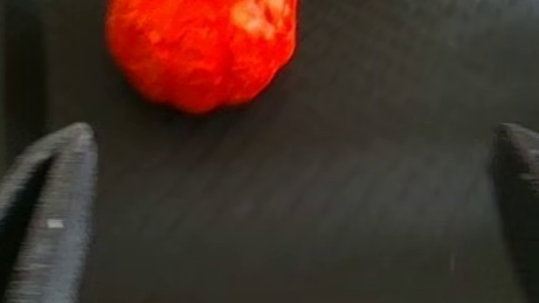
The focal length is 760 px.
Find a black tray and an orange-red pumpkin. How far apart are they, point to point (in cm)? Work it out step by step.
Black tray: pixel (370, 238), depth ≈ 30.0 cm
Orange-red pumpkin: pixel (202, 12), depth ≈ 28.4 cm
Gap across the image ≈ 10.9 cm
Depth gap = 30.0 − 28.4 = 1.6 cm
Total distance = √(gap across the image² + depth gap²) = √(10.9² + 1.6²) = 11.0 cm
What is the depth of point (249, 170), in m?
0.316
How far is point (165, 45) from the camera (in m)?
0.286
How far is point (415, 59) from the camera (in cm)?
34.1
